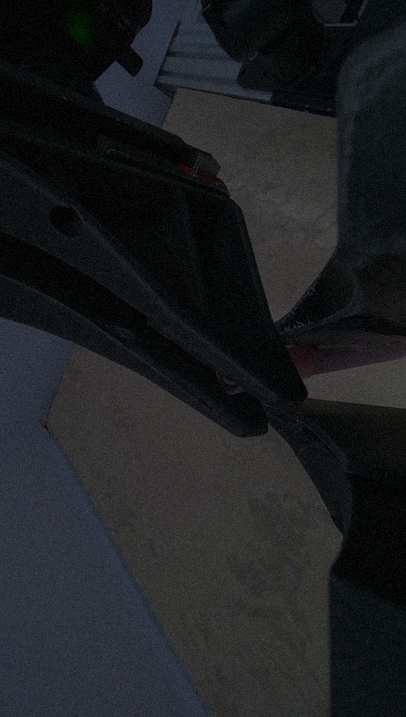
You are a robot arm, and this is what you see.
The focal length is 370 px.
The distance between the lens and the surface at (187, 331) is 0.102m.
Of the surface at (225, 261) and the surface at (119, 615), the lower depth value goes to the surface at (225, 261).
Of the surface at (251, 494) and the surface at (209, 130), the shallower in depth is the surface at (251, 494).
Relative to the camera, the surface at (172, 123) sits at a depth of 0.602m.
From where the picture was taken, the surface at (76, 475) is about 0.723m away.
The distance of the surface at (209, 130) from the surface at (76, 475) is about 0.661m.
